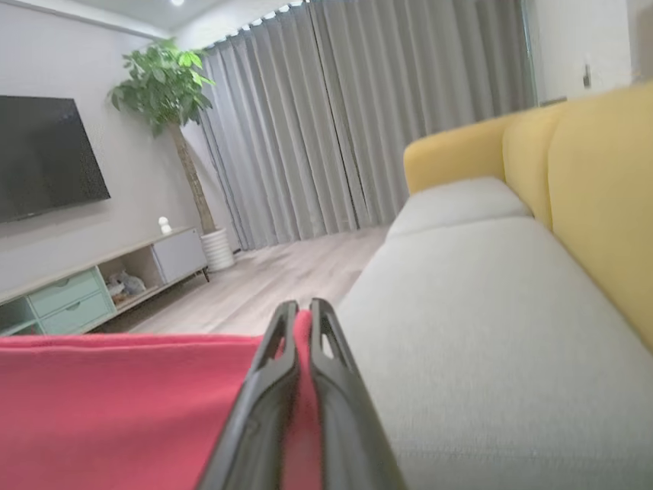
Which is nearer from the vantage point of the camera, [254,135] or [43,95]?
[43,95]

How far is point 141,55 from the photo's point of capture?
2938mm

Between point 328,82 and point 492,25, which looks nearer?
point 492,25

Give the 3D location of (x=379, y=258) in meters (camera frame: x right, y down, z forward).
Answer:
(0.169, 0.046, 1.216)

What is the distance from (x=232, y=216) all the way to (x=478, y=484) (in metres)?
3.871

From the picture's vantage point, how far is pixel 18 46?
7.572 feet

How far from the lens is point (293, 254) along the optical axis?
3.265m

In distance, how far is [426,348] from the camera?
0.592 metres

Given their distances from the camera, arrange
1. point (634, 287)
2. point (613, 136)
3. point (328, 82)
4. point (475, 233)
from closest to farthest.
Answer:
point (634, 287) → point (613, 136) → point (475, 233) → point (328, 82)

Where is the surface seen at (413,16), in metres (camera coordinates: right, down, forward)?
(0.664, -1.756, 3.098)

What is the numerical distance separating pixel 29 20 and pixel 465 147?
2931 mm

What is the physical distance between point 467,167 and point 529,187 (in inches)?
38.69

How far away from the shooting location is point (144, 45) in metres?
3.320

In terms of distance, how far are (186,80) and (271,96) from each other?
0.822m

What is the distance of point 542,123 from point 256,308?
1.582m

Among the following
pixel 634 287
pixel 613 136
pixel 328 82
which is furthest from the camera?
pixel 328 82

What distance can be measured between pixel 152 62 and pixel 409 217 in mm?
2476

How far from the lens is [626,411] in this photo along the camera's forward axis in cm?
41.1

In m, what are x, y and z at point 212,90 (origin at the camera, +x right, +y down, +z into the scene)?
(-1.107, -1.499, 3.731)

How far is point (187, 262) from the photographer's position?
9.398 ft

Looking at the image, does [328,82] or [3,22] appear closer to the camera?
[3,22]

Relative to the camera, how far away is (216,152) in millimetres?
3926

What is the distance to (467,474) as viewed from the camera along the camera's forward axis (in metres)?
0.411
